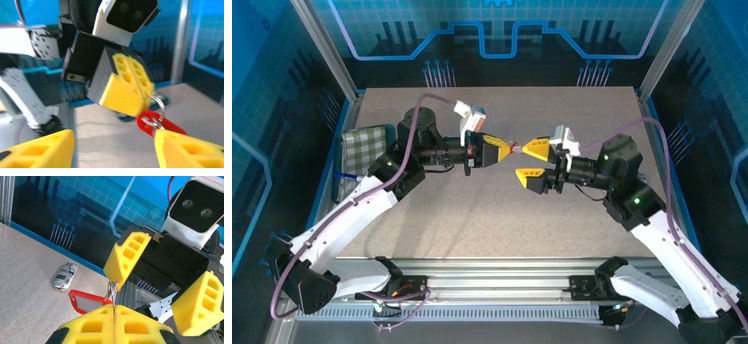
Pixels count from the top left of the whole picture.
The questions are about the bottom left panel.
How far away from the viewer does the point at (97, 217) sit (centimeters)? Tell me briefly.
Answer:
The depth of the point at (97, 217) is 66.9 centimeters.
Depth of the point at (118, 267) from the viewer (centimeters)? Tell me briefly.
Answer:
The camera sees the point at (118, 267) at a depth of 11.9 centimeters.
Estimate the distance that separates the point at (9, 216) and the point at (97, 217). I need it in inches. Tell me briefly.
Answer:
distance from the point at (9, 216) to the point at (97, 217) is roughly 18.5 inches
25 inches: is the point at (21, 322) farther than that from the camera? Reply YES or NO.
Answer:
NO
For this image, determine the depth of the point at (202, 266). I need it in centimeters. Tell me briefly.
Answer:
Measured from the camera, the point at (202, 266) is 15.1 centimeters away.
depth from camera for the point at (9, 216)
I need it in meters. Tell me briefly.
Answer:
From where the picture was taken, the point at (9, 216) is about 0.735 meters away.
